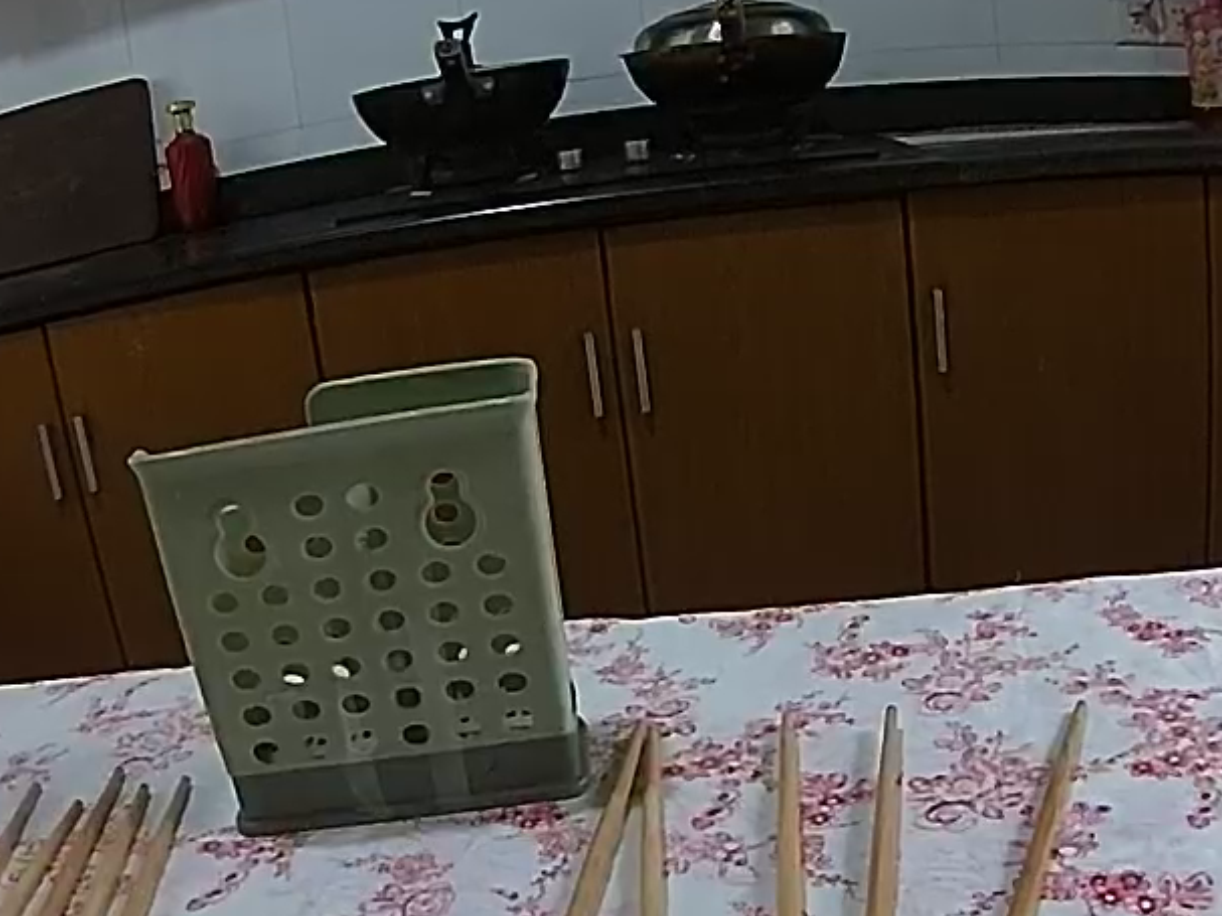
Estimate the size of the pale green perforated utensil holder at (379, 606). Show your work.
Physical span ≈ 15.4 cm
Edge pixels: (327, 383), (393, 823)
Apparent span = sqrt((393 - 327)^2 + (823 - 383)^2) = 445 px
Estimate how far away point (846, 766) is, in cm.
41.8
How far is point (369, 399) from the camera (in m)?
0.414
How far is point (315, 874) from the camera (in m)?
0.386
